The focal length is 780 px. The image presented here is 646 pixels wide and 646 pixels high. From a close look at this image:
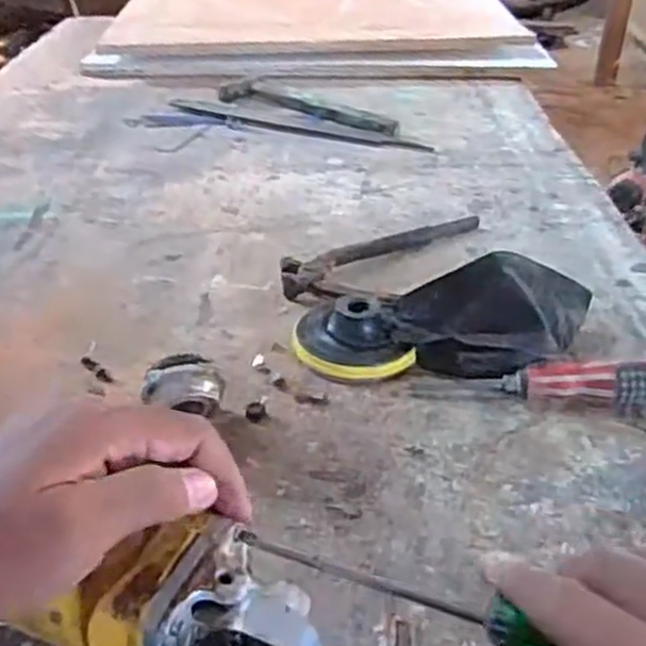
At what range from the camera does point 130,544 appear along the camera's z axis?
13.01 inches

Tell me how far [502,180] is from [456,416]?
41.5cm

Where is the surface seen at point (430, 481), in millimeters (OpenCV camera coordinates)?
(63, 93, 457)

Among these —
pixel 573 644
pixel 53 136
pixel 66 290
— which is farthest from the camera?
pixel 53 136

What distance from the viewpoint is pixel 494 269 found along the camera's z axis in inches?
21.00

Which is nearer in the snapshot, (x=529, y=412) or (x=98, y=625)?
(x=98, y=625)

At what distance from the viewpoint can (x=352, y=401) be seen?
20.33 inches

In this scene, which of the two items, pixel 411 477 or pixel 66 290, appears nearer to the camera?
pixel 411 477

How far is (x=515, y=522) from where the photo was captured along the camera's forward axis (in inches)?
16.89

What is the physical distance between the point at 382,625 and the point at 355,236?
0.42 meters

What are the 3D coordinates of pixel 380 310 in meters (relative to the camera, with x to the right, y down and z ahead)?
(0.041, -0.009, 0.559)

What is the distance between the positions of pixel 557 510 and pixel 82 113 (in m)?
0.83

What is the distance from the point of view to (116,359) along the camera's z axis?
21.86 inches

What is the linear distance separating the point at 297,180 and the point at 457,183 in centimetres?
17.2

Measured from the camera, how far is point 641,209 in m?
2.38

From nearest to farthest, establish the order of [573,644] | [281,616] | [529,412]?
[573,644], [281,616], [529,412]

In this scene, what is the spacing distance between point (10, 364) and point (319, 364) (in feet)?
0.71

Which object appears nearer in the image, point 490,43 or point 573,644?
point 573,644

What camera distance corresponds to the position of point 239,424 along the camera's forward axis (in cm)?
49.7

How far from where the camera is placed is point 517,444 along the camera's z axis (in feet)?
1.57

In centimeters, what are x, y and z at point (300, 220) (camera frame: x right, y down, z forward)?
(-2.2, -9.9, 75.8)

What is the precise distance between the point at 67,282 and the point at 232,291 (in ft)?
0.46

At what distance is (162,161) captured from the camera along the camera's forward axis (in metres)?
0.88
